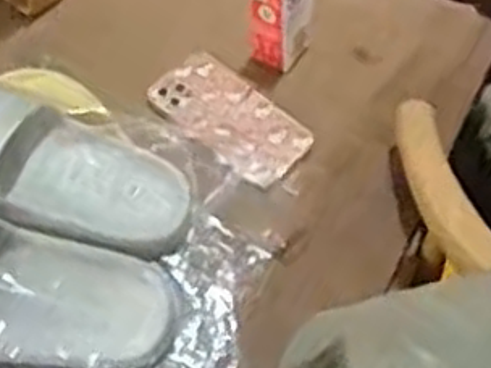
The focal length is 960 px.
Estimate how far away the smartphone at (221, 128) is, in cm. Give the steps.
Opposite edges: (170, 70), (292, 169)
True span parallel to the image plane ≈ 15.1 cm
Span in the image = √((292 − 170)² + (169 − 70)²) = 157 px
Depth = focal length × true span ÷ span in the image = 960 × 15.1 ÷ 157 = 92.3 cm
